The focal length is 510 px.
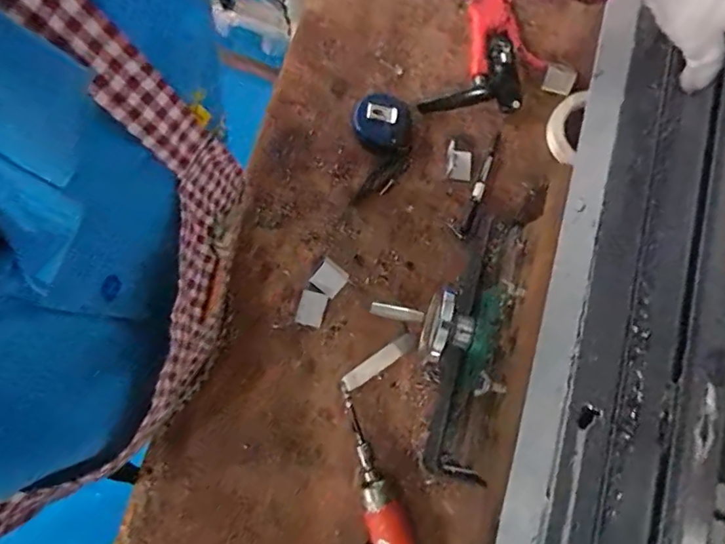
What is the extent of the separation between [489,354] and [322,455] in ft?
0.739

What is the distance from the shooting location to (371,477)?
550 mm

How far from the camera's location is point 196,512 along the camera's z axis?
55.8 centimetres

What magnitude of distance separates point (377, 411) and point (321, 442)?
7.2 cm

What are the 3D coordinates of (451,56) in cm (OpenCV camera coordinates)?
(11.5, -28.0, 66.3)

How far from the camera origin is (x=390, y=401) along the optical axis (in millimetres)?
592

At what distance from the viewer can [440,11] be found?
670 mm

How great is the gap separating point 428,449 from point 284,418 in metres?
0.166

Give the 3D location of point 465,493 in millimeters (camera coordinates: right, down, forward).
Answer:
(117, 252, 584)

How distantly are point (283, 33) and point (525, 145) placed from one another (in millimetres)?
666

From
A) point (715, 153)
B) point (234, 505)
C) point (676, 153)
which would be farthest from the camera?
point (234, 505)

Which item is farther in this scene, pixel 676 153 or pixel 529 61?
pixel 529 61

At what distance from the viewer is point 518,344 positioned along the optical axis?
50.0cm

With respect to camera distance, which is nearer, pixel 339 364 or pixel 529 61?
pixel 339 364

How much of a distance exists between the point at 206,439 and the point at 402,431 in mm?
224

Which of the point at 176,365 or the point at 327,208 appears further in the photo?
the point at 327,208

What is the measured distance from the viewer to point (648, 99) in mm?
473

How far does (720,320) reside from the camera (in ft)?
1.248

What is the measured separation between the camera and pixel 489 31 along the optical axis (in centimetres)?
64.8

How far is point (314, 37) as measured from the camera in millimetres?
660

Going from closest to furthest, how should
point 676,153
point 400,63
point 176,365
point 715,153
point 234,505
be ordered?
point 176,365, point 715,153, point 676,153, point 234,505, point 400,63

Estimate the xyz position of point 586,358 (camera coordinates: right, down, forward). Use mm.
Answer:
(187, 72, 428)

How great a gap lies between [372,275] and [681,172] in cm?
32.7
